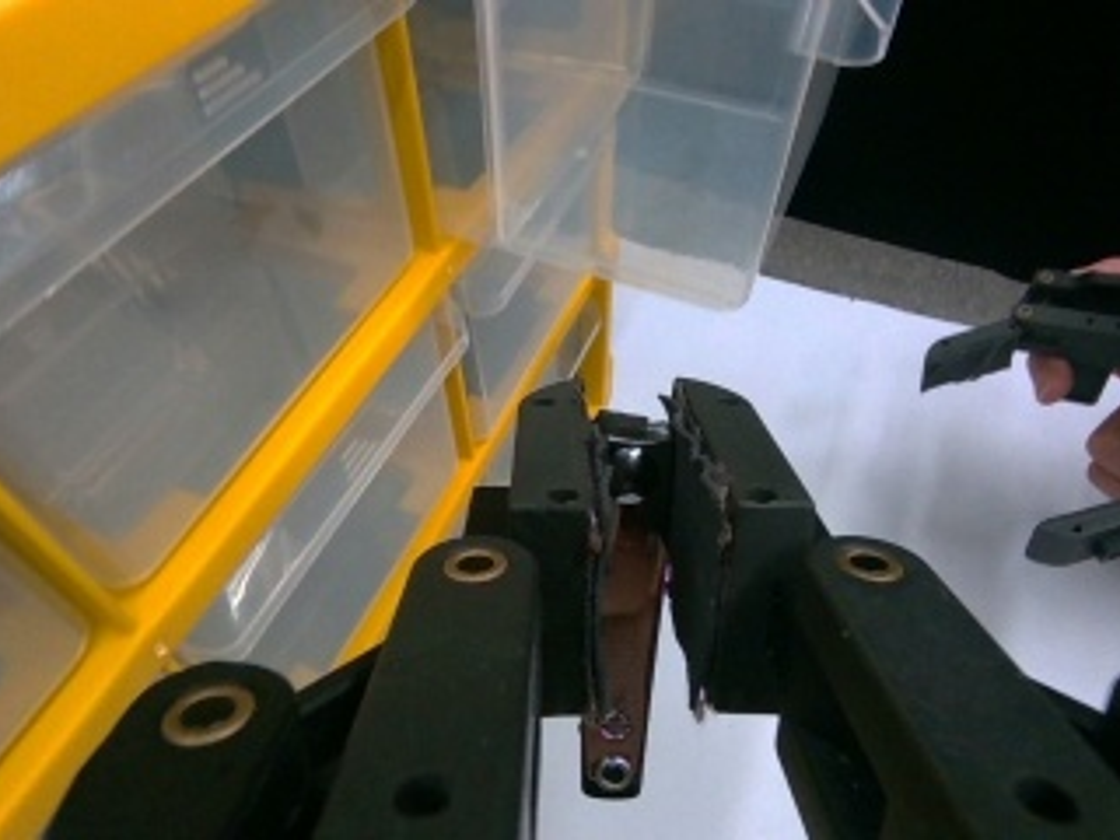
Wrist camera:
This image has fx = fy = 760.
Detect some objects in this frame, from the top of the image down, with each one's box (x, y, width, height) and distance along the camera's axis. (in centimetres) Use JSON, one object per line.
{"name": "clear plastic drawer", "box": [476, 0, 424, 304], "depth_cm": 17.0}
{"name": "clear plastic drawer", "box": [186, 312, 280, 374], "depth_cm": 20.0}

